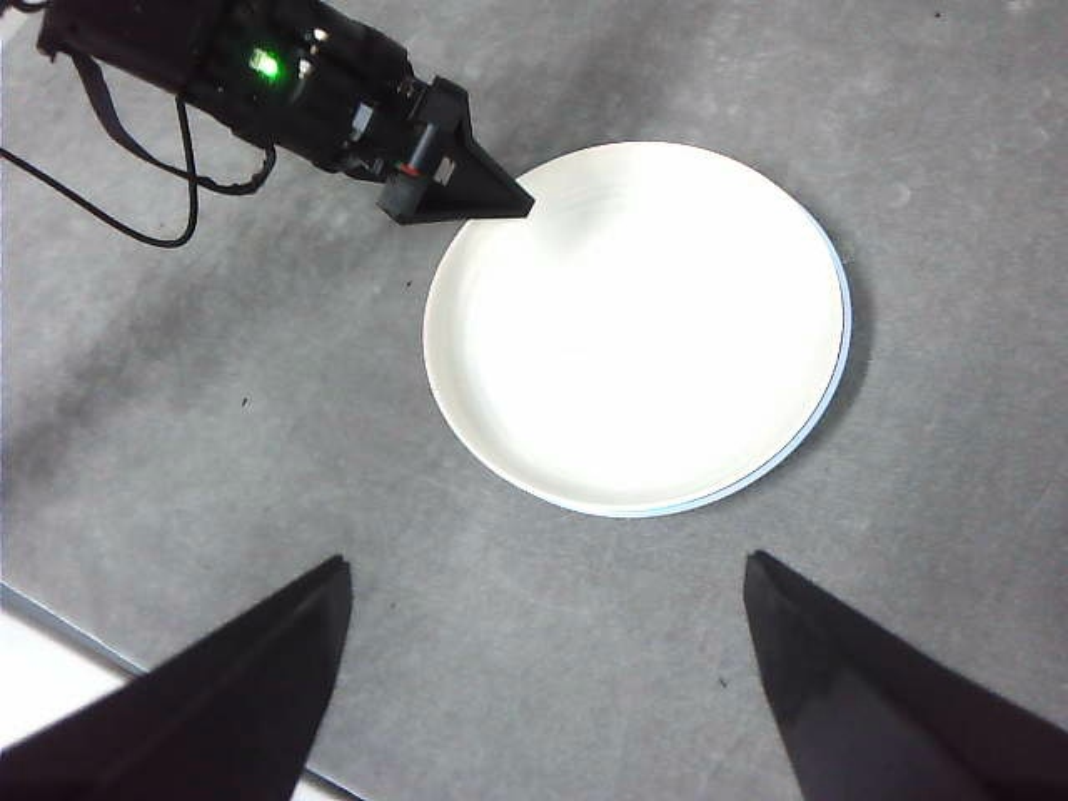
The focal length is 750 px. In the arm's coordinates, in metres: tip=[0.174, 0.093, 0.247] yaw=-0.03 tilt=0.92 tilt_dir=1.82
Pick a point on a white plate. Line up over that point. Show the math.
White plate: pixel (636, 342)
Spot straight below the gripper: (727, 722)
Error right in the picture ≈ -0.026 m
Error up in the picture ≈ 0.182 m
Picture right, in the arm's axes = (cos(yaw), sin(yaw)) = (cos(-0.03), sin(-0.03)) = (1.000, -0.030)
Picture up, in the arm's axes = (-sin(yaw), cos(yaw)) = (0.030, 1.000)
Move = error right × picture right + error up × picture up = -0.026 × (1.000, -0.030) + 0.182 × (0.030, 1.000) = (-0.021, 0.183) m
Goal = tip + move = (0.174, 0.093) + (-0.021, 0.183) = (0.153, 0.276) m
Distance to move = √((-0.021)² + 0.183²) = 0.184 m
Lined up before the move (within 0.02 m)? 0.184 ≥ 0.02, so no
